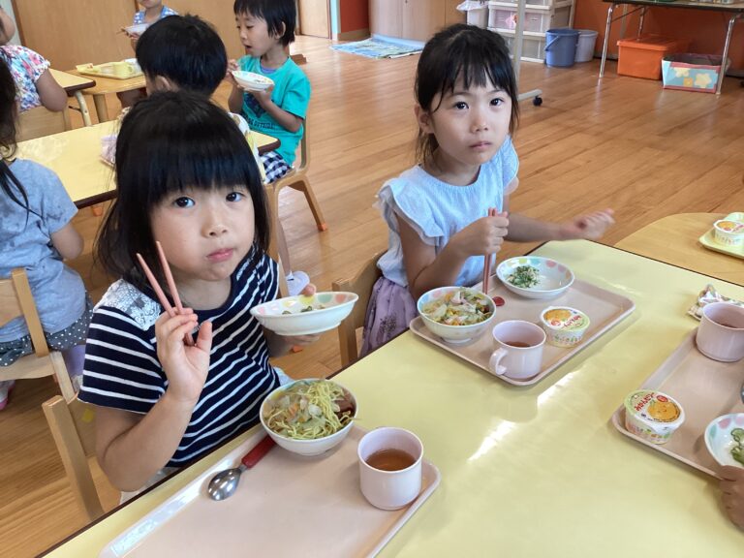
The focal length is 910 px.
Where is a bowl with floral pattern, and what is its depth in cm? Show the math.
Pixel: (305, 313)
Edges: (256, 319), (353, 306)
Apparent size = √((353 - 256)² + (319 - 306)²) = 98 px
Real size ≈ 12.5 cm
Depth = focal length × real size / apparent size = 910 × 12.5 / 98 = 116.1 cm
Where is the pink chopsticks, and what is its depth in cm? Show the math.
Pixel: (160, 289)
Edges: (155, 241), (189, 344)
Apparent size = √((189 - 155)² + (344 - 241)²) = 108 px
Real size ≈ 12.7 cm
Depth = focal length × real size / apparent size = 910 × 12.7 / 108 = 107.0 cm
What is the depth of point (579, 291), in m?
1.505
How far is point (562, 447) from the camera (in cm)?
116.2
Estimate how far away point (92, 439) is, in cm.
123.4
